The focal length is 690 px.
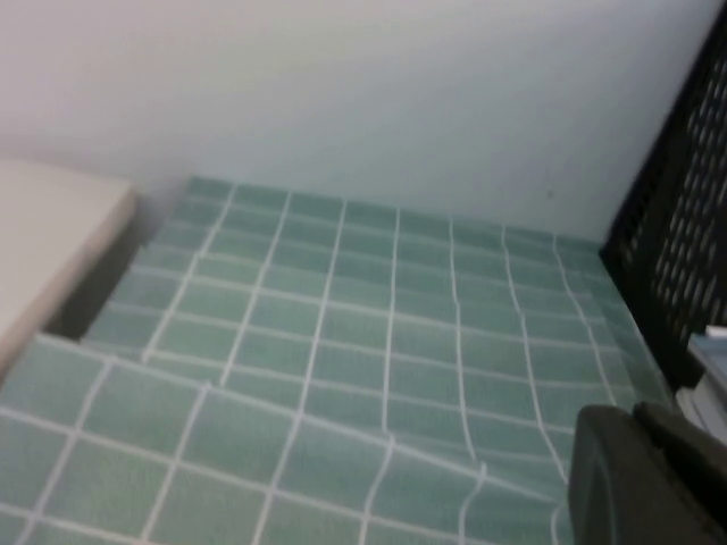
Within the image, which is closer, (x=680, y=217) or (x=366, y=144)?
(x=680, y=217)

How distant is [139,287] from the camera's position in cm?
48.0

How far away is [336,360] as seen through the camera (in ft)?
1.48

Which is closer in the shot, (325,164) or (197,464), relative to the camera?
(197,464)

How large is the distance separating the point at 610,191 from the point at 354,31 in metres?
0.27

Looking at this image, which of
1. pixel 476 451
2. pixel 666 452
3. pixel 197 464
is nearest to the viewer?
pixel 666 452

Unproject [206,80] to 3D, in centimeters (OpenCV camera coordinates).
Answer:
(-13.4, -16.8, 58.2)

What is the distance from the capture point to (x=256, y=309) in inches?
19.00

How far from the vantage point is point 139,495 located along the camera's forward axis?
33.1 centimetres

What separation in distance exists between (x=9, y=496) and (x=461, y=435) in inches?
9.35

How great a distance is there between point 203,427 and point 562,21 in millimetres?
410

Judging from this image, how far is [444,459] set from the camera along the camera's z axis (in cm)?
35.4

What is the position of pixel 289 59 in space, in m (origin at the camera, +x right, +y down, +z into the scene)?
(-0.063, -0.181, 0.568)

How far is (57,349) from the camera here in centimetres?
35.1

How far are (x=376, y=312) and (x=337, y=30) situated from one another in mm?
231

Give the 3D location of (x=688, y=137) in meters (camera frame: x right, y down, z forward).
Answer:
(0.246, -0.108, 0.532)

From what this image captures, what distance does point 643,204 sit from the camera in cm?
58.5

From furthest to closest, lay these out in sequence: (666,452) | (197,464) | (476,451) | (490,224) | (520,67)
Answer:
(490,224), (520,67), (476,451), (197,464), (666,452)

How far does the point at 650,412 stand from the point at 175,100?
55.5 centimetres

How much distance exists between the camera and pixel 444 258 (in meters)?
0.58

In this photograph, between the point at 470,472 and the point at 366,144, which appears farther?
the point at 366,144

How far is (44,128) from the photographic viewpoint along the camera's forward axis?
616mm

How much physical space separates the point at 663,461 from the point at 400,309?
418mm
